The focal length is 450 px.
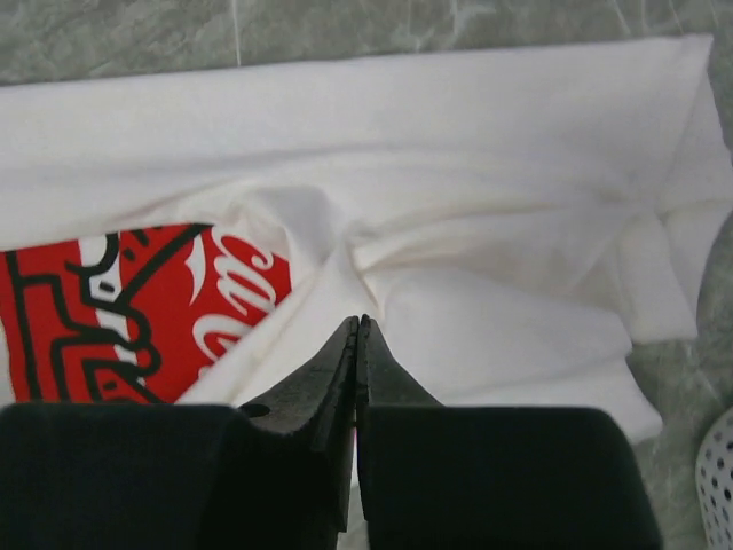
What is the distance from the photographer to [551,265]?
0.848 feet

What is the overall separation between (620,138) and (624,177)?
0.84 inches

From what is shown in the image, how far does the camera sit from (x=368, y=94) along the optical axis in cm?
24.6

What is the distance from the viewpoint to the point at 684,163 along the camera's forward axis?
24.7cm

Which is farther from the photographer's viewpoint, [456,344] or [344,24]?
[344,24]

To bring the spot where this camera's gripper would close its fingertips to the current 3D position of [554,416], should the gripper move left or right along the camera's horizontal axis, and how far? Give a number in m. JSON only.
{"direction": "right", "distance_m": 0.019}

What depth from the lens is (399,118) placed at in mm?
247

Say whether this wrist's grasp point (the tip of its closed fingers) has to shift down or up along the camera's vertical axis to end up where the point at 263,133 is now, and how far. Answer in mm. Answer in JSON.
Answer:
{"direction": "up", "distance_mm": 96}

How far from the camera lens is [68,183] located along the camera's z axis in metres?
0.257

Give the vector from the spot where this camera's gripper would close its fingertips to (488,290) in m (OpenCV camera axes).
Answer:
(0.059, -0.010, 0.066)

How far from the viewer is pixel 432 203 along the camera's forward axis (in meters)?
0.255

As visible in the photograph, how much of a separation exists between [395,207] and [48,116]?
0.668 feet

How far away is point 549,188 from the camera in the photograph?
25.1cm

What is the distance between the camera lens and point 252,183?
0.823 ft

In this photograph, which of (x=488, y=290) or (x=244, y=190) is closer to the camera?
(x=488, y=290)

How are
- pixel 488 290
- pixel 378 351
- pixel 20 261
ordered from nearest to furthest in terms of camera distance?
pixel 378 351
pixel 488 290
pixel 20 261

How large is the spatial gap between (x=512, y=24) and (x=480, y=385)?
189 millimetres

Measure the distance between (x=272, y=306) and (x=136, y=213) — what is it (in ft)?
0.308

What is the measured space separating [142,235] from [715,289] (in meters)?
0.335

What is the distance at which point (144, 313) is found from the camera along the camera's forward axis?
269 mm

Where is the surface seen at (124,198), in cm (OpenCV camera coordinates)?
(-14.3, -4.2, 25.5)

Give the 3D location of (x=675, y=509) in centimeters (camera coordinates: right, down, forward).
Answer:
(19.0, 15.0, 28.3)

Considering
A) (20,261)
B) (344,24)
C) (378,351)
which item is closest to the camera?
(378,351)

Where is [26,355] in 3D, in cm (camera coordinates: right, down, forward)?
(-21.7, 5.2, 27.6)

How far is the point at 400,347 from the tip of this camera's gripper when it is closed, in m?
0.074

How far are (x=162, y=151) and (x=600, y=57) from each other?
0.808 feet

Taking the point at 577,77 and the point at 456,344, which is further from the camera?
the point at 577,77
